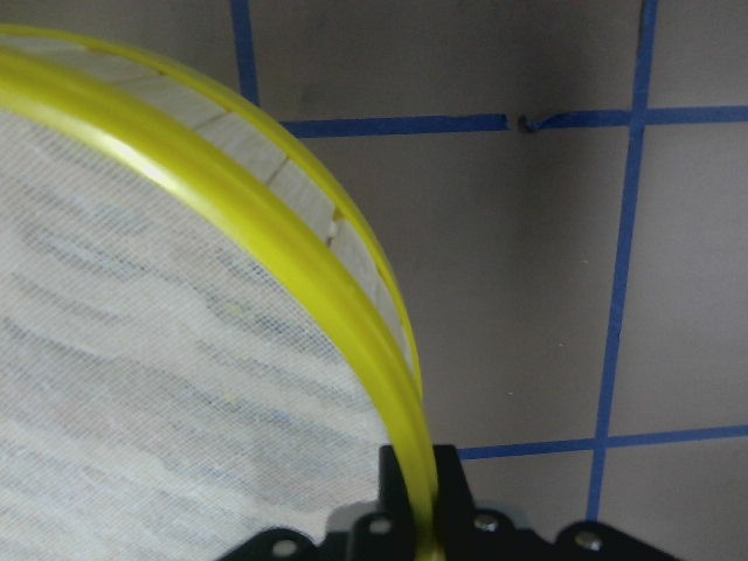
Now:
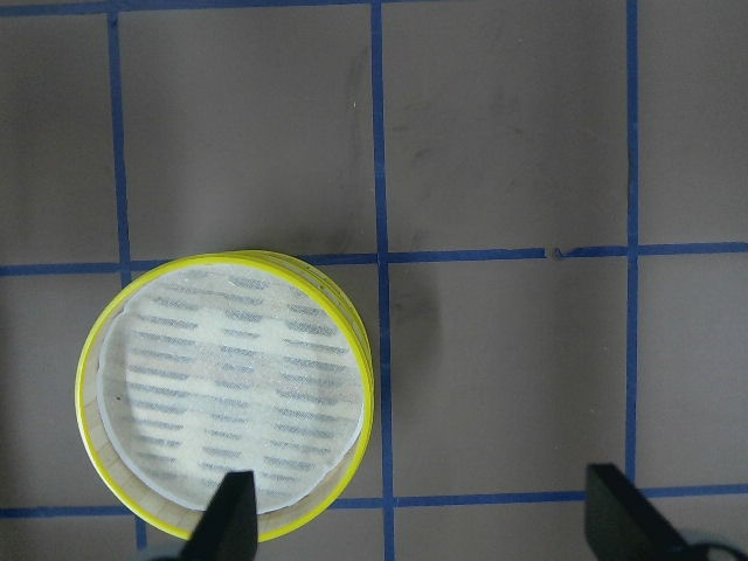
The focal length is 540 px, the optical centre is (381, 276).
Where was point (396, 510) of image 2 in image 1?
hidden
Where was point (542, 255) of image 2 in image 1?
[503, 125]
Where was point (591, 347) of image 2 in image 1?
[567, 260]
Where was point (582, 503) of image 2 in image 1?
[541, 456]
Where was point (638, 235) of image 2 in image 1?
[649, 92]
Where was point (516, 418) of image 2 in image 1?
[458, 359]
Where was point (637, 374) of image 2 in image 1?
[626, 295]
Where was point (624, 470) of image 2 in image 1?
[597, 415]
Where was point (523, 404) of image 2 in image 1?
[468, 340]
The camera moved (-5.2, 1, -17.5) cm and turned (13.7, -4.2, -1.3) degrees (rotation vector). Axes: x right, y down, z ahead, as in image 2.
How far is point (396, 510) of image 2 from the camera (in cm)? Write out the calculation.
In image 1: hidden, so can't triangulate
Depth ≈ 53.5 cm
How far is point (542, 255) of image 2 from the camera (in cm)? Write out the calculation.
In image 1: (503, 125)
Lens distortion: small
With the camera's turn undone = (503, 125) rotated by (-13.7, 4.2, 1.3) degrees = (542, 260)
Shift in y = 260 - 255 = 5 px, too small to triangulate
Depth ≈ 51.8 cm
